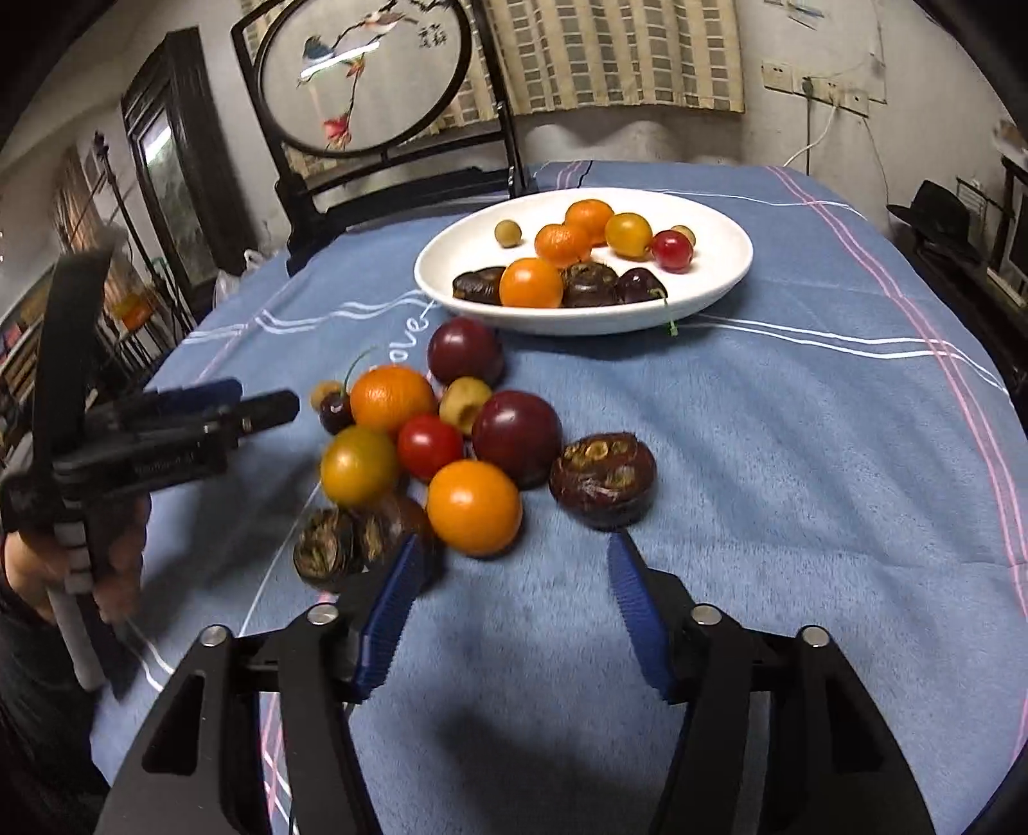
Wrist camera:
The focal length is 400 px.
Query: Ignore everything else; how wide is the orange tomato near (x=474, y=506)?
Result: That'd be about 3.5 centimetres.
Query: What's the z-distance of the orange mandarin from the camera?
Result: 17.8 centimetres from the camera.
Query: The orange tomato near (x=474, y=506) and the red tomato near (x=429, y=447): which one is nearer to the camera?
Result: The nearer one is the orange tomato.
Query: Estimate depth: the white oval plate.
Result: 18.3 centimetres, roughly.
